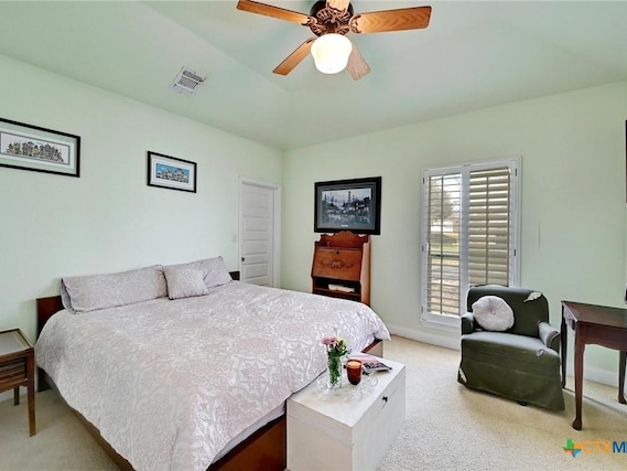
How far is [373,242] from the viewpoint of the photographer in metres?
4.02

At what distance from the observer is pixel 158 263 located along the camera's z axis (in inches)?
126

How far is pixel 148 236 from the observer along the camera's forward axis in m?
3.13

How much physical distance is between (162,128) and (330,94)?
1973 millimetres

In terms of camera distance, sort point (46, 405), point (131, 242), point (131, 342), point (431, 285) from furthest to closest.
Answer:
1. point (431, 285)
2. point (131, 242)
3. point (46, 405)
4. point (131, 342)

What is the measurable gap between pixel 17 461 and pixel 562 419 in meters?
3.52

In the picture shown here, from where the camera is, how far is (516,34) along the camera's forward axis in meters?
2.47

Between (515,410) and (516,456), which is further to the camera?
(515,410)

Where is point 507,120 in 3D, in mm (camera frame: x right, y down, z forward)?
(2018, -1198, 3136)

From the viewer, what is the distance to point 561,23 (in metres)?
2.25

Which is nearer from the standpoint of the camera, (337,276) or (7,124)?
(7,124)

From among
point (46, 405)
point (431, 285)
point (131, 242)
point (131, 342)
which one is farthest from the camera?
point (431, 285)

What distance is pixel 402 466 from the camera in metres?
1.69

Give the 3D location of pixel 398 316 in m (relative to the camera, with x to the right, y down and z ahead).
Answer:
(1.08, 1.03, 3.82)

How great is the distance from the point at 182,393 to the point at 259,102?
3.28 metres

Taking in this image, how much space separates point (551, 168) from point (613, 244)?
0.84m

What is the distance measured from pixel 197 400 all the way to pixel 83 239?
2.26m

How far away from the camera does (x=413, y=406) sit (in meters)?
2.28

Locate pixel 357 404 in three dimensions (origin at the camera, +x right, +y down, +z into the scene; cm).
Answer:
(23, 88, 155)

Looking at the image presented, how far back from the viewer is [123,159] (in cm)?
294

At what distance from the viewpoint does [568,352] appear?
285 cm

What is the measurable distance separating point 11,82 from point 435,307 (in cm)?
456

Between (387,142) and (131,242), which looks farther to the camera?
(387,142)
